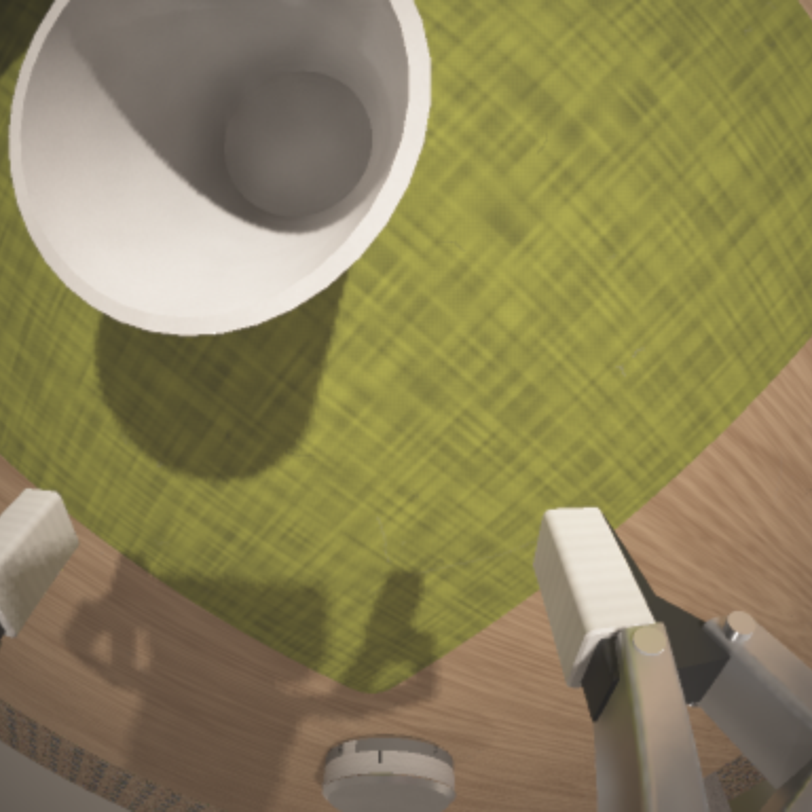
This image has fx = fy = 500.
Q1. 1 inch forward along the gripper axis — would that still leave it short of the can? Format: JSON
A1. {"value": true}

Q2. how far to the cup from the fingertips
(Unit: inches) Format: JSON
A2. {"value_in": 4.4}

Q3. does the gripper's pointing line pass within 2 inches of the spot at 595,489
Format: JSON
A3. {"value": false}

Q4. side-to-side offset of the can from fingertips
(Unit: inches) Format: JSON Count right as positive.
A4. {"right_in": 0.4}

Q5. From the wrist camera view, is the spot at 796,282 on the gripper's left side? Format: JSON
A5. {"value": false}

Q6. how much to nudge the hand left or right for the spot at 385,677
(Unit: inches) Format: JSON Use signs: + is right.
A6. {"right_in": 0.4}

